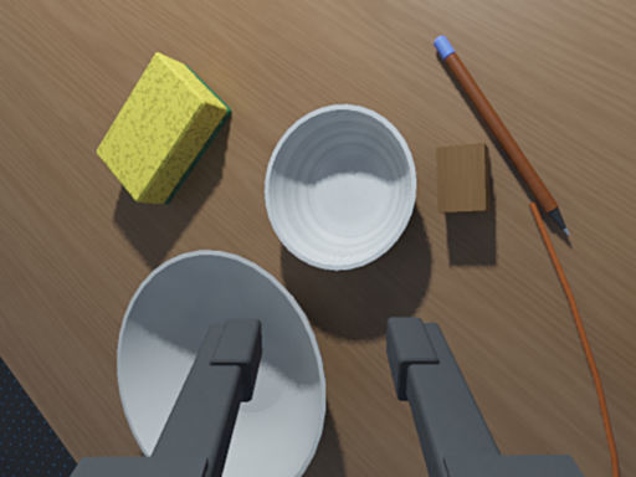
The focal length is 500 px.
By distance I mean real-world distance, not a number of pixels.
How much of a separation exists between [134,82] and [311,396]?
0.31m

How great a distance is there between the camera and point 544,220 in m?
0.30

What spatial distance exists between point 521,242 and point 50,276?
17.13 inches

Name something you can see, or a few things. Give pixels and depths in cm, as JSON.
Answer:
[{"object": "pen", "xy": [499, 132], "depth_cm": 29.9}, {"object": "sponge", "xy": [163, 131], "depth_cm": 37.9}, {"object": "block", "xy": [462, 178], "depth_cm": 29.7}, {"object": "bowl", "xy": [340, 186], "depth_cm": 35.0}]

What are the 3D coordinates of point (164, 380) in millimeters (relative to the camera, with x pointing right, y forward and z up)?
(-124, 402, -115)

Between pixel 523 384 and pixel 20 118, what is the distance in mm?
524

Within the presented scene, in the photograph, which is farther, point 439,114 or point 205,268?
point 205,268

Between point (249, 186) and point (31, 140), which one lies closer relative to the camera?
point (249, 186)

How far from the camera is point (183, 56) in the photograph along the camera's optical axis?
0.42m

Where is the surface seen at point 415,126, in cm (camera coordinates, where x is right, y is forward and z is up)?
(6.5, 33.0, 7.5)

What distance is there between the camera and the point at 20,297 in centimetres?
51.3

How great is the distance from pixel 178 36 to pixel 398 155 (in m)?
0.23

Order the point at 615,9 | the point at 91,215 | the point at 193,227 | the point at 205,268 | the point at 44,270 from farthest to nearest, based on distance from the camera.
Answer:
the point at 44,270
the point at 91,215
the point at 193,227
the point at 205,268
the point at 615,9

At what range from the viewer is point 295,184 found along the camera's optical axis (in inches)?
14.06

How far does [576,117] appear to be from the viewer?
0.29 metres

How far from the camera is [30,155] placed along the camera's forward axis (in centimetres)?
50.4

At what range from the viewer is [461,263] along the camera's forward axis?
31.8 centimetres

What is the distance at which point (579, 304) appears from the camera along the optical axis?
0.29m
